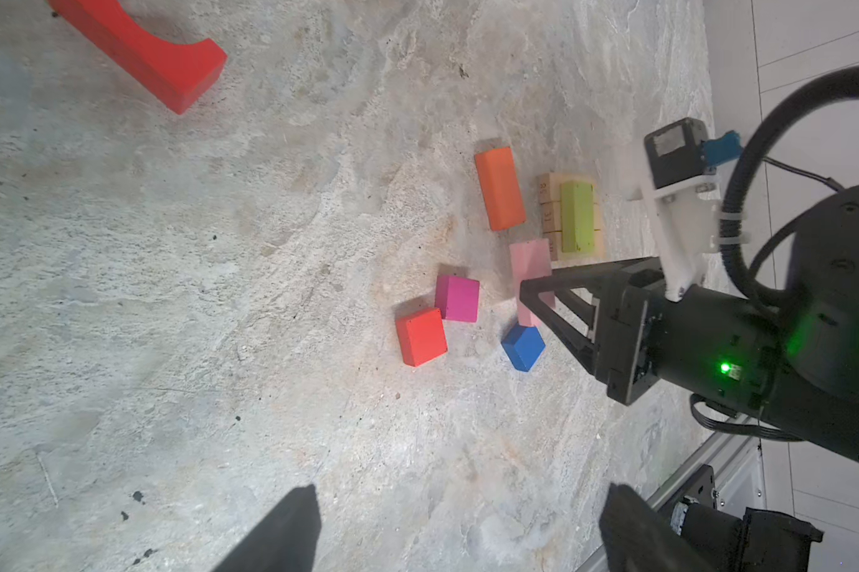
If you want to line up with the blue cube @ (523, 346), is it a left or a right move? I'd say right.
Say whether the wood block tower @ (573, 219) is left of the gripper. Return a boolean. False
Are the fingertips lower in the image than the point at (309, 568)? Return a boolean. False.
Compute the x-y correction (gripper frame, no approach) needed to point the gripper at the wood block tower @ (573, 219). You'd move 4.1 inches right and 1.7 inches down.
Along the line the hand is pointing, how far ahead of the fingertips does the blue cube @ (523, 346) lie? Approximately 8.6 inches.
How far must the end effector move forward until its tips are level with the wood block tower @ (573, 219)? Around 11.4 inches to go.
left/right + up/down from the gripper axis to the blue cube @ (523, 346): You'd move 2.2 inches right and 4.8 inches down.
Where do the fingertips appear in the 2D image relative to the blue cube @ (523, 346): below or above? The fingertips appear below the blue cube @ (523, 346) in the 2D image.
